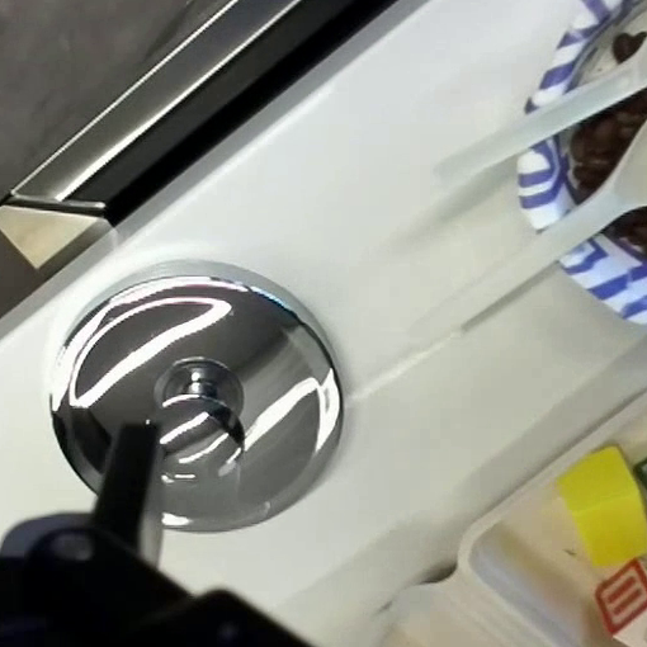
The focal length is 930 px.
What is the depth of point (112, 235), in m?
0.419
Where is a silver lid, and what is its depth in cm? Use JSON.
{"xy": [196, 355], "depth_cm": 39.6}
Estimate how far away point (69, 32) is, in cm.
117.2
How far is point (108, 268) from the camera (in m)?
0.393
